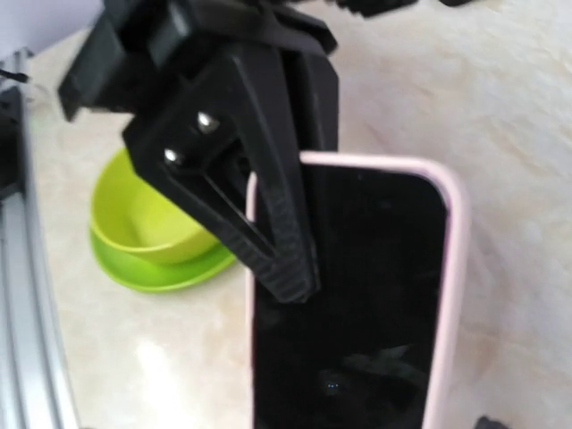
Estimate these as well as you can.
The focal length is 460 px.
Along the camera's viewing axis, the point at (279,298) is 148 mm out.
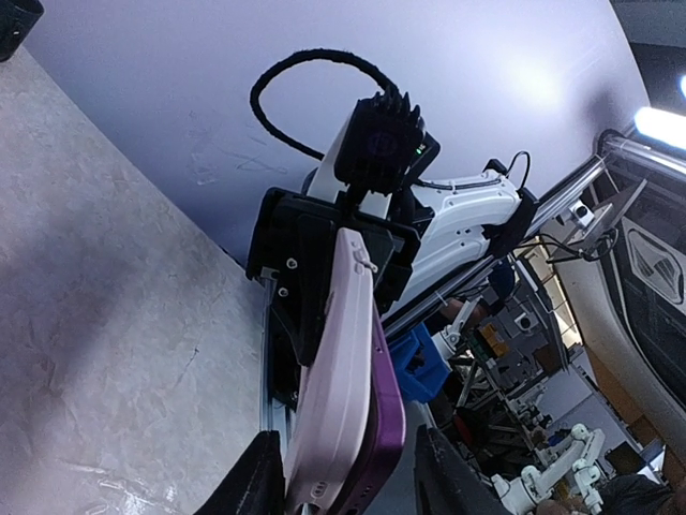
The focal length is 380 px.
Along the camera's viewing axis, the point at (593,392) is 3053 mm out.
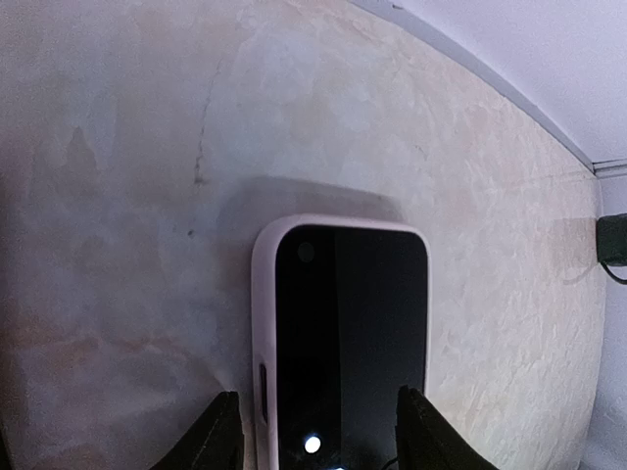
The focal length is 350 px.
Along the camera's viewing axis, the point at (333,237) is 106 mm out.
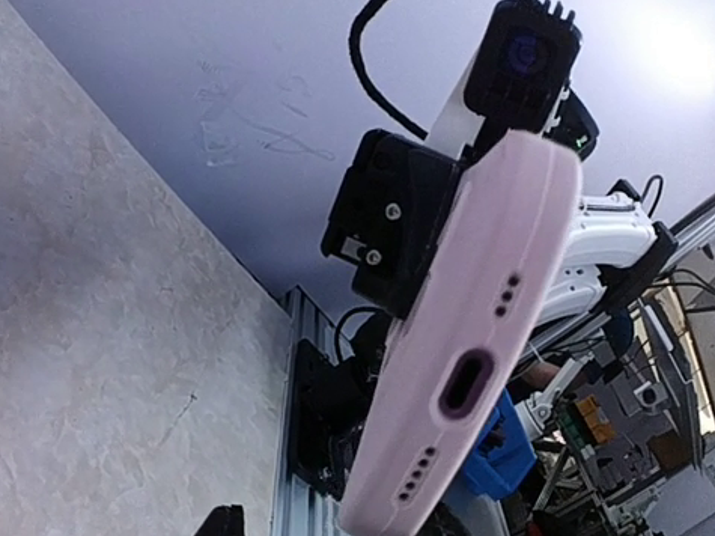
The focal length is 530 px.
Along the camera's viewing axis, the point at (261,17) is 555 mm out.
